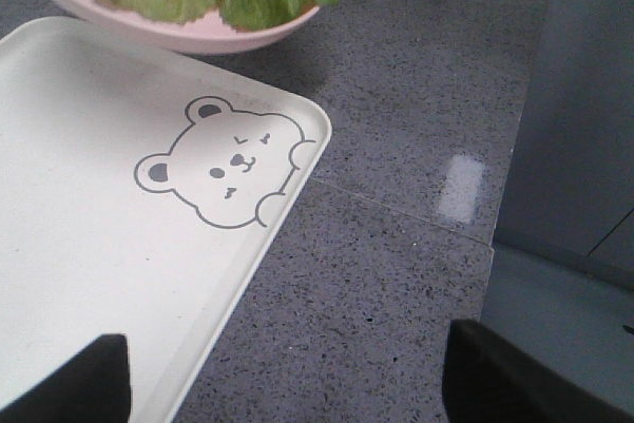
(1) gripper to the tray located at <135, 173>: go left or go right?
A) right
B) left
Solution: B)
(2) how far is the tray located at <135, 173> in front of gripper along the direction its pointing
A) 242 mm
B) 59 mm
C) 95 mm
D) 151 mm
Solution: A)
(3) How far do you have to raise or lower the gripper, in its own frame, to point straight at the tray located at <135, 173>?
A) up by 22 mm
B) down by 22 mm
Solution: B)
